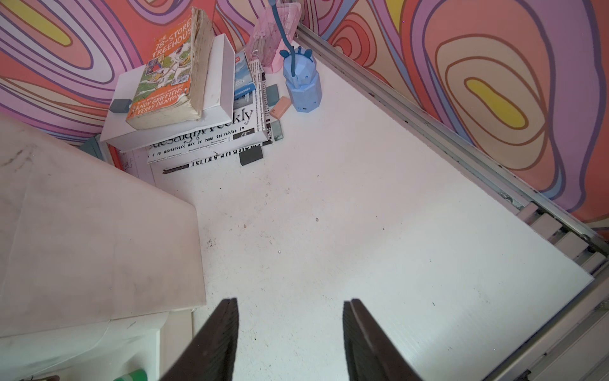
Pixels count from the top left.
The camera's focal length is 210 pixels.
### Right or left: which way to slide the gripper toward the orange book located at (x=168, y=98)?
left

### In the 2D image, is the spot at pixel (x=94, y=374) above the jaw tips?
no

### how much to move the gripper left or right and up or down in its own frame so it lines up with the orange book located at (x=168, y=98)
left by 20.2 cm, then up by 5.8 cm

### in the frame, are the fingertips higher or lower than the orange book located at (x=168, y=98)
lower

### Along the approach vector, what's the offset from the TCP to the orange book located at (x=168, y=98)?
29.7 cm

